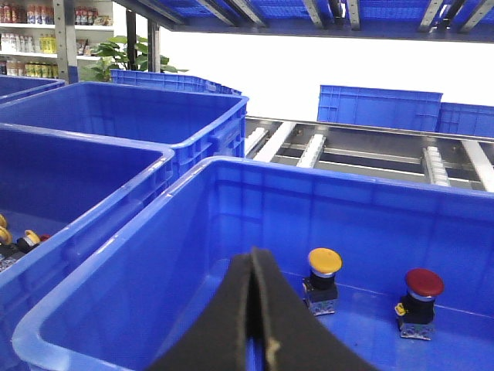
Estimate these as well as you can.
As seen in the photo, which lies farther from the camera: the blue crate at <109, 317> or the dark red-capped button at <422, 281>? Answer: dark red-capped button
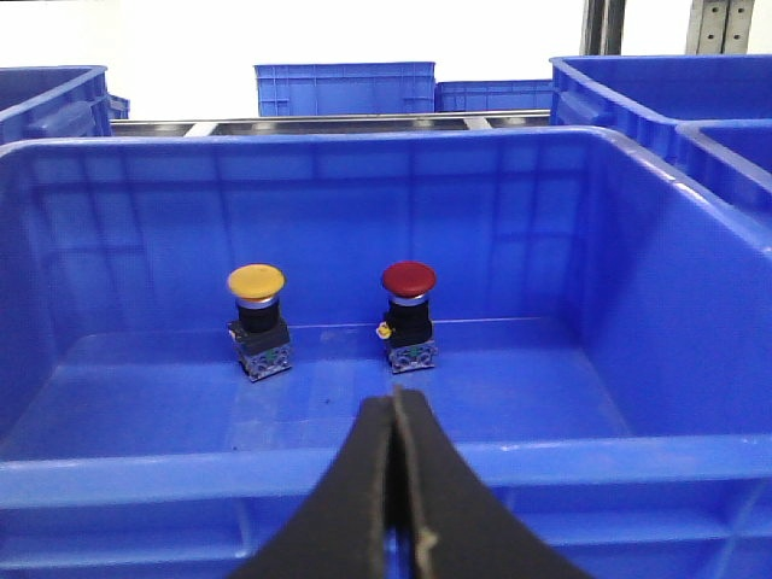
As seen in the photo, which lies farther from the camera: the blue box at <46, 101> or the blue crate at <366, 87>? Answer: blue crate
